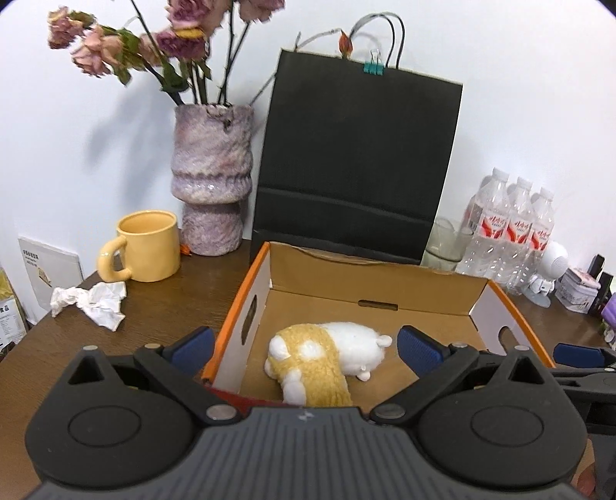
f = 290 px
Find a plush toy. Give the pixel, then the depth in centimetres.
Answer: (x=323, y=362), 23 cm
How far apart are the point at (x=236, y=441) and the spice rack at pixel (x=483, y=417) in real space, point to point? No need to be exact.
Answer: No spice rack in view, so I can't say.
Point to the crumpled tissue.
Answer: (x=91, y=303)
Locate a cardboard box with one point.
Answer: (x=385, y=281)
